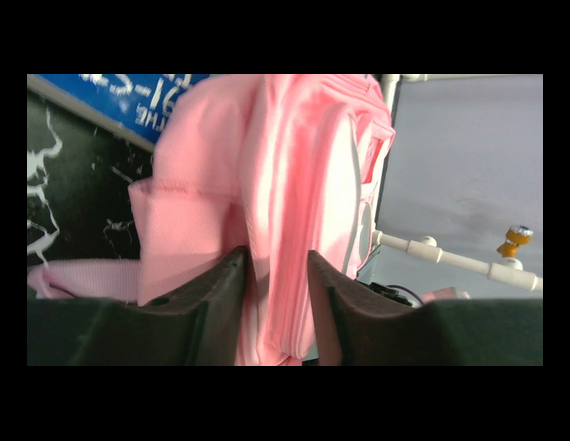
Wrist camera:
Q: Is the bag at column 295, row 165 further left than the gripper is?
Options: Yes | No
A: No
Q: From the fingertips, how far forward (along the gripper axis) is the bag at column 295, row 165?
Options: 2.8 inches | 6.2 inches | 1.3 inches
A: 1.3 inches
